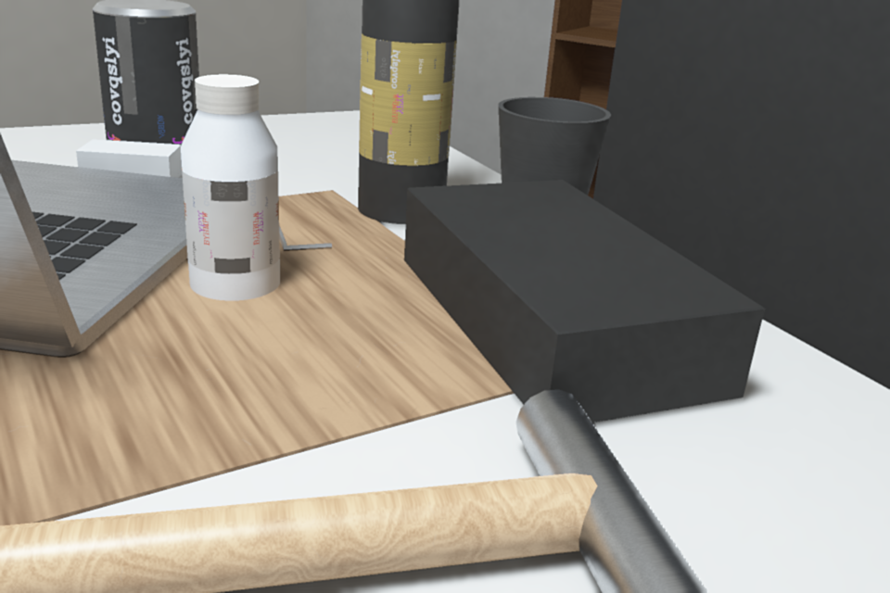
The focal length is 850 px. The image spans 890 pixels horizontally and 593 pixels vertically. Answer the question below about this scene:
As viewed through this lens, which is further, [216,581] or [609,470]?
[609,470]

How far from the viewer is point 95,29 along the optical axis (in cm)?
63.1

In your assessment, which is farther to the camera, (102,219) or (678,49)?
(678,49)

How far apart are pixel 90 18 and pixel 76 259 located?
2910 millimetres

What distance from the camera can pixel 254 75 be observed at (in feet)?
12.299

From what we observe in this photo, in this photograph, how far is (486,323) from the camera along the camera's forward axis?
0.391 m

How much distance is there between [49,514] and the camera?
28.2 cm

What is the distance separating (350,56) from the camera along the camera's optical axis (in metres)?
3.879

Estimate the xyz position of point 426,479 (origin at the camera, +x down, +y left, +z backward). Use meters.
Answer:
(0.068, 0.007, -0.315)

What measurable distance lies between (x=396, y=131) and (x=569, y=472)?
301 millimetres

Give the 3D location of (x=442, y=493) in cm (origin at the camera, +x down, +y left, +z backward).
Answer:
(6.2, 0.1, -26.8)

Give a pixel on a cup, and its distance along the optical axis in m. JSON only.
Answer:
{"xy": [551, 140], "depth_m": 0.514}

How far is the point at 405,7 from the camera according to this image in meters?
0.499

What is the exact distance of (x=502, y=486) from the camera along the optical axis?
0.273m

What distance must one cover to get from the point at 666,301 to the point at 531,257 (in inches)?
2.66

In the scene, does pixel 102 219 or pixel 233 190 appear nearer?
pixel 233 190

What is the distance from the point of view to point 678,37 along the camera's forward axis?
0.892 m

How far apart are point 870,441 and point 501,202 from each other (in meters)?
0.216

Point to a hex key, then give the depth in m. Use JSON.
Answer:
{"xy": [301, 246], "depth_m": 0.503}
